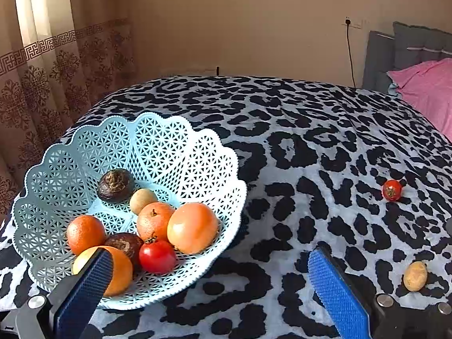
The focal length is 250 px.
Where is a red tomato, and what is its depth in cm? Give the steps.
Pixel: (157, 256)
Edges: (139, 264), (175, 251)
Size in pixels = sqrt((175 - 139)^2 + (264 - 251)^2) = 38 px
True size: about 2.9 cm
Distance from the camera = focal length * true size / size in pixels = 250 * 2.9 / 38 = 19.1 cm
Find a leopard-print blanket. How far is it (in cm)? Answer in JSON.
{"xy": [290, 168], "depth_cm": 28.9}
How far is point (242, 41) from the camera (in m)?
1.409
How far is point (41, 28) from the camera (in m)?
0.565
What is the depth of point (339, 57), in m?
1.387
